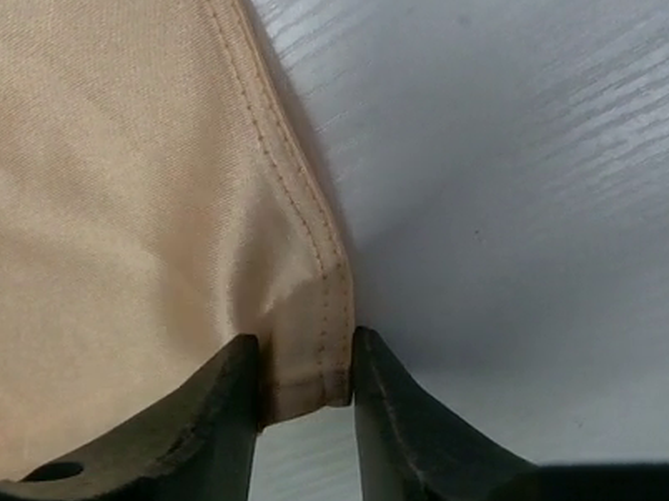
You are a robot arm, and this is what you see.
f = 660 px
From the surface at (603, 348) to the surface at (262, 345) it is 2.9 in.
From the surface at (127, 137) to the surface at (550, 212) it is 3.4 in.
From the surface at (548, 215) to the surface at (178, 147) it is 2.9 in.
